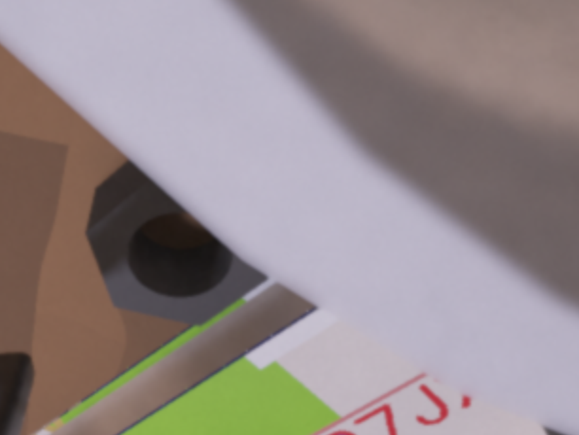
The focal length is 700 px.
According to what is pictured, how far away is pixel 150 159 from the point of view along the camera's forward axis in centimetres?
1.2

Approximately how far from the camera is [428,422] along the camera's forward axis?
12.8cm

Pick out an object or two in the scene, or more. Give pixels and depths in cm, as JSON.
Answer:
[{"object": "nut", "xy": [156, 265], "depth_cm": 11.5}]

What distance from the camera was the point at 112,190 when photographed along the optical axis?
4.19 inches

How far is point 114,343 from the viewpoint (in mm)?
132

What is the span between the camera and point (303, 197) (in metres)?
0.01
